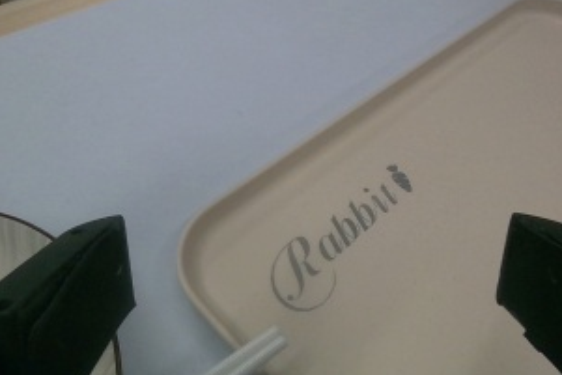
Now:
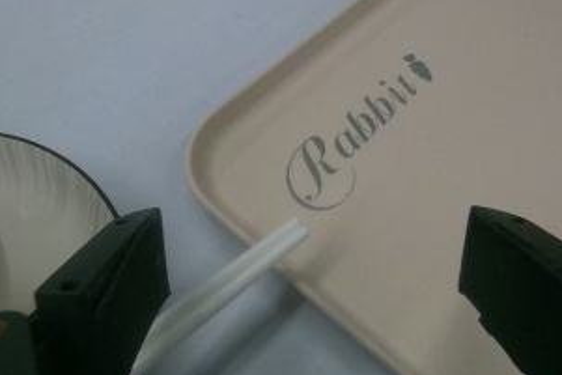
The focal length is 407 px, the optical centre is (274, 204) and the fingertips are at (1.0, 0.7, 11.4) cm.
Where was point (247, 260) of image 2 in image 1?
[229, 364]
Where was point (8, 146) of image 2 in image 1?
[11, 228]
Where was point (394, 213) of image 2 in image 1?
[371, 320]
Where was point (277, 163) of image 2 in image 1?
[263, 260]
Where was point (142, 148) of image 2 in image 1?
[137, 232]
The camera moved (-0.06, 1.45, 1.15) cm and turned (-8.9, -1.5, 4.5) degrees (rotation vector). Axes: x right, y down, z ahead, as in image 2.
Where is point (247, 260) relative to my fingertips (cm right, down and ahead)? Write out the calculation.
Same point in image 1: (229, 364)
Lens distortion: small
Without the rotation = (229, 364) rotated by (8.9, 1.5, -4.5) degrees = (251, 297)
Parallax in y = 297 - 260 = 37 px
Pixels from centre = 297 - 204 = 93 px
Depth = (focal length * move down - pixels from centre * move ahead) / parallax = (407 * 1.45 - 93 * 1.15) / 37 = (590.15 - 106.95) / 37 = 483.2 / 37 = 13.1 cm
Right of the camera = (x - centre x) * depth / focal length = (247 - 274) * 13.1 / 407 = -0.9 cm
Down from the camera = (y - centre y) * depth / focal length = (260 - 204) * 13.1 / 407 = 1.8 cm
From the fingertips = (right, down, depth) - fingertips = (-0.9, 1.8, 13.1) - (1.0, 0.7, 11.4) = (-1.9, 1.1, 1.7) cm
Between the fingers? maybe
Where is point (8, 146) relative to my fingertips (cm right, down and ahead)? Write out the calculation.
Same point in image 1: (11, 228)
Lens distortion: small
Without the rotation = (11, 228) rotated by (8.9, 1.5, -4.5) degrees = (26, 185)
Parallax in y = 185 - 146 = 39 px
Pixels from centre = 185 - 204 = -19 px
Depth = (focal length * move down - pixels from centre * move ahead) / parallax = (407 * 1.45 - (-19) * 1.15) / 39 = (590.15 - (-21.85)) / 39 = 612 / 39 = 15.7 cm
Right of the camera ~ -10.4 cm
Down from the camera ~ -2.3 cm
From the fingertips = (right, down, depth) - fingertips = (-10.4, -2.3, 15.7) - (1.0, 0.7, 11.4) = (-11.4, -3.0, 4.3) cm
Between the fingers? no
